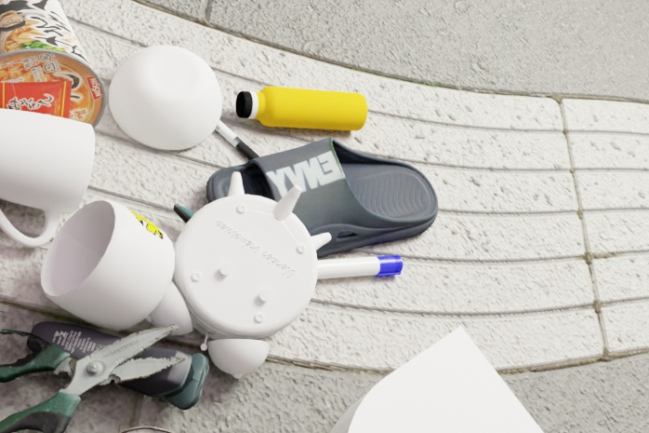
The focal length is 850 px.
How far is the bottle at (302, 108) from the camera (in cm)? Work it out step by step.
Edges: (235, 104), (367, 113)
Real size across the line of sight ≈ 14.4 cm
Size in pixels = √((367 - 235)² + (113 - 104)²) = 132 px
Depth = focal length · real size / size in pixels = 850 · 14.4 / 132 = 92.7 cm
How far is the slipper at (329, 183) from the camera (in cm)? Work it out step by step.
Edges: (207, 183), (436, 214)
Real size across the line of sight ≈ 23.3 cm
Size in pixels = √((436 - 207)² + (214 - 183)²) = 231 px
Depth = focal length · real size / size in pixels = 850 · 23.3 / 231 = 85.7 cm
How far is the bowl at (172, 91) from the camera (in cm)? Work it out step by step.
Edges: (108, 98), (222, 98)
Real size across the line of sight ≈ 11.4 cm
Size in pixels = 222 - 108 = 114 px
Depth = focal length · real size / size in pixels = 850 · 11.4 / 114 = 85.0 cm
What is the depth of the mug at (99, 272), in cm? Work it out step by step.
Edges: (55, 235), (162, 297)
Real size across the line of sight ≈ 10.1 cm
Size in pixels = √((162 - 55)² + (297 - 235)²) = 124 px
Depth = focal length · real size / size in pixels = 850 · 10.1 / 124 = 69.2 cm
